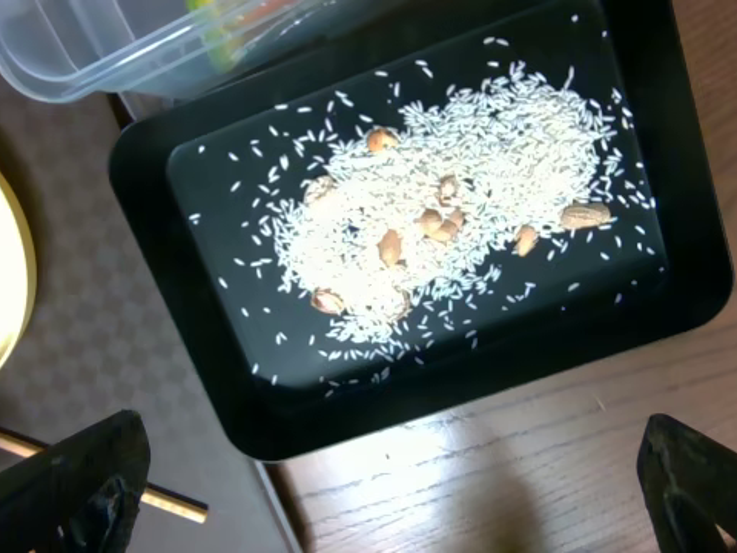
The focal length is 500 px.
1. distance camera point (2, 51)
17.5 cm.
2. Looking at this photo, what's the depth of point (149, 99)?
26.7 cm.
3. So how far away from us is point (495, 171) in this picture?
26.9 cm.
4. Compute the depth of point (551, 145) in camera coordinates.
26.5 cm.
